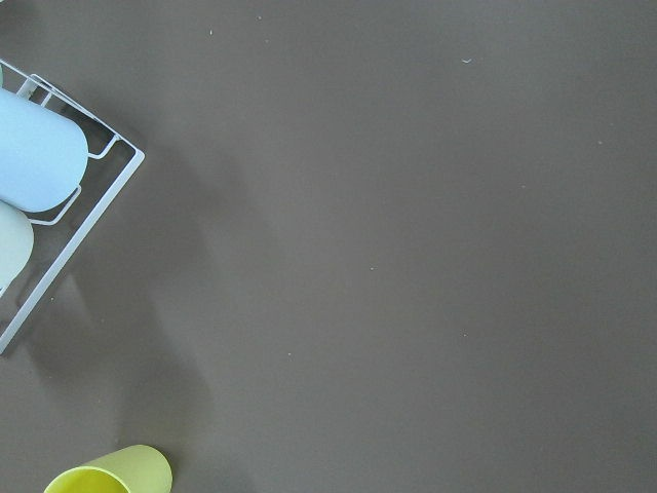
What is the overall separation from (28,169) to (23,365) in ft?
0.672

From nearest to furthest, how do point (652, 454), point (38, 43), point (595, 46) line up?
point (652, 454) < point (595, 46) < point (38, 43)

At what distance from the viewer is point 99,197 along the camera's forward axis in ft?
1.420

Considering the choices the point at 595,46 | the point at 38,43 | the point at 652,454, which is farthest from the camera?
the point at 38,43

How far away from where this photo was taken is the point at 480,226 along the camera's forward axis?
0.405 metres

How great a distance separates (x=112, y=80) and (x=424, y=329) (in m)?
0.361

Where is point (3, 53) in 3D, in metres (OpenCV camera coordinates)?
(-0.311, -0.187, 0.453)

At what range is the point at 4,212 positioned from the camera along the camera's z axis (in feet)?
1.099

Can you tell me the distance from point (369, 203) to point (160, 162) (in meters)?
0.192

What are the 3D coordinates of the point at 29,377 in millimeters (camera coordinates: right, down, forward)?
(-268, 114, 425)

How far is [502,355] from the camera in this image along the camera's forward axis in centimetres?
39.5

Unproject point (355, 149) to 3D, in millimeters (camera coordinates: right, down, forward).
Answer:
(23, -88, 419)

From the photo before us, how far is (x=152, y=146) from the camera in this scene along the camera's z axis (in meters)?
0.434

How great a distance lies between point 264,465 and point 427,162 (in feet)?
0.961

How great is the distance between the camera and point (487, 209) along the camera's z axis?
406 mm

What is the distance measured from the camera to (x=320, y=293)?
1.348 ft

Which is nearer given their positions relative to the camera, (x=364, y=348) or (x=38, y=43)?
(x=364, y=348)

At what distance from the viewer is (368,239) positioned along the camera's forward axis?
412mm

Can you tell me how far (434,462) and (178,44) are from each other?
0.431m

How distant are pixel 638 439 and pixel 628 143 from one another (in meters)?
0.243

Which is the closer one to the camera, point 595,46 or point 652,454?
point 652,454

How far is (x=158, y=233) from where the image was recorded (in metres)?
0.427
